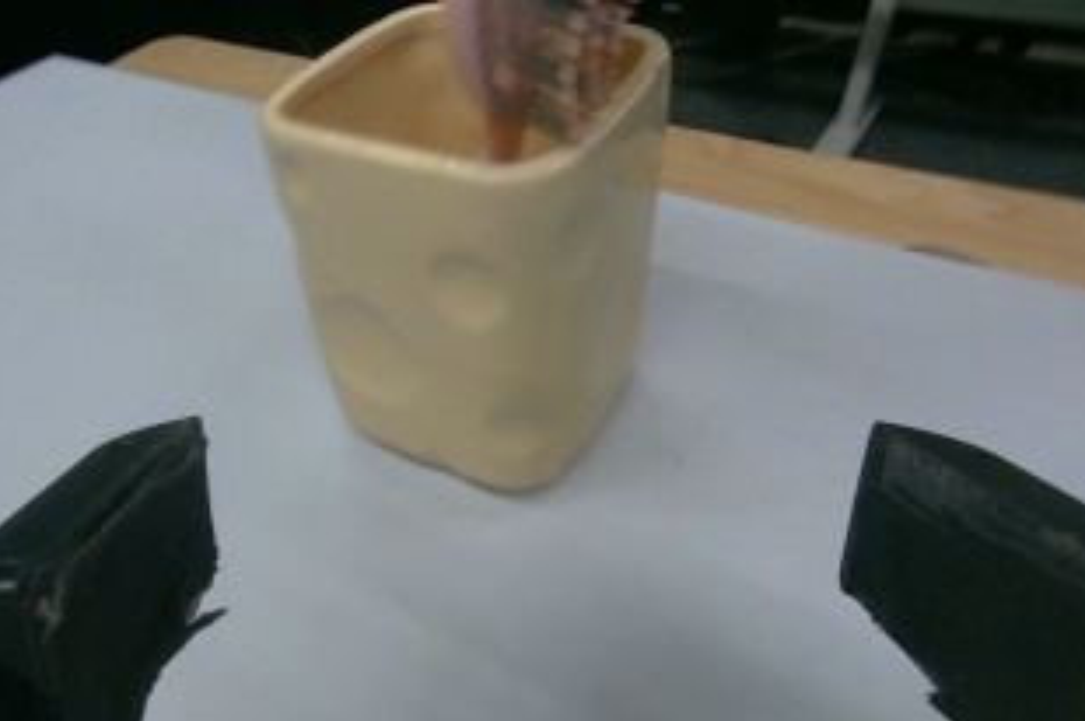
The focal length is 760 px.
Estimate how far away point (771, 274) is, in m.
0.292
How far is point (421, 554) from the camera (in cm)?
22.1
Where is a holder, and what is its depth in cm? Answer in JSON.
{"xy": [481, 264], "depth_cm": 16.5}
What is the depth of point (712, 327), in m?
0.275
